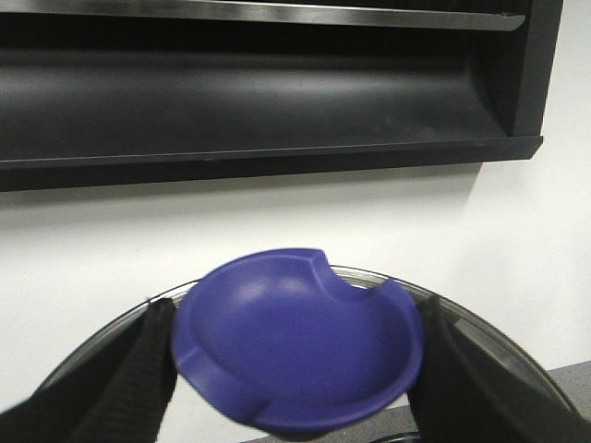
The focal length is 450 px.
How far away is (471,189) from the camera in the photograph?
50.9 cm

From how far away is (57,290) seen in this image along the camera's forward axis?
40.4 centimetres

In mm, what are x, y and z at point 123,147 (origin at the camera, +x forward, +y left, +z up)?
(336, 128, 40)

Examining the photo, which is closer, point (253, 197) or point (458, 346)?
point (458, 346)

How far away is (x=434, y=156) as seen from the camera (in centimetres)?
41.1

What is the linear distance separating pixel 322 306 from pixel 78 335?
38.2 cm

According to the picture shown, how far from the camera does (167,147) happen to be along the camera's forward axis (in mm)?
346

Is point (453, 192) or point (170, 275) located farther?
point (453, 192)

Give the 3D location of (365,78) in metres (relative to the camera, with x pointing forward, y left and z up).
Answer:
(0.417, -0.063, 0.112)

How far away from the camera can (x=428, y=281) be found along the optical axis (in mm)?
523

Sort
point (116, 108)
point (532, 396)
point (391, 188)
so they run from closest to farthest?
point (532, 396), point (116, 108), point (391, 188)

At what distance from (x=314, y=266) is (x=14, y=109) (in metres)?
0.299

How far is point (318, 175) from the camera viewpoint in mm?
454

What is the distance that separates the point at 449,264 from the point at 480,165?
0.118 meters

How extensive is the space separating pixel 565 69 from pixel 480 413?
534 mm

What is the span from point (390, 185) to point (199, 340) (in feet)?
1.323

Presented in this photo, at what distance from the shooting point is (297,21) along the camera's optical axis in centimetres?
35.0

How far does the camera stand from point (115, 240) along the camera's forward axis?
0.409 meters

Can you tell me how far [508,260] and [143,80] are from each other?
0.452m

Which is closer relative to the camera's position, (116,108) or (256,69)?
(116,108)

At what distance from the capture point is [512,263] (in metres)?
0.550

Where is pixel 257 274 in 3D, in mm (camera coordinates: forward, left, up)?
(120, 10, -19)

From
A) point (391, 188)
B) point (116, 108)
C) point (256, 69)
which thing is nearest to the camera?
point (116, 108)
